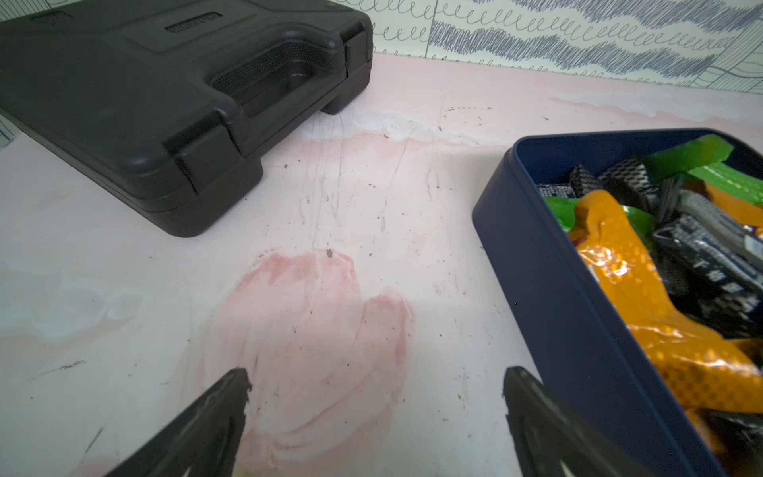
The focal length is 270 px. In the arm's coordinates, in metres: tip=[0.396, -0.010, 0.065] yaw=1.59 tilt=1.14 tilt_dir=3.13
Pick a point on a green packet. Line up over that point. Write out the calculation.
Green packet: pixel (562, 206)
Going straight down, the gripper lands at: (370, 405)
Offset right in the picture: about 0.119 m
Offset up in the picture: about 0.097 m
Picture right, in the arm's axes = (cos(yaw), sin(yaw)) = (cos(1.59), sin(1.59)) = (-0.019, 1.000)
Picture up, in the arm's axes = (-sin(yaw), cos(yaw)) = (-1.000, -0.019)
Move = offset right * picture right + offset up * picture up = 0.119 * (-0.019, 1.000) + 0.097 * (-1.000, -0.019) = (-0.099, 0.117) m
Goal = tip + move = (0.396, -0.010) + (-0.099, 0.117) = (0.297, 0.107) m
Length of the move = sqrt((-0.099)^2 + 0.117^2) = 0.153 m
Lined up before the move (within 0.02 m)? 0.153 >= 0.02, so no
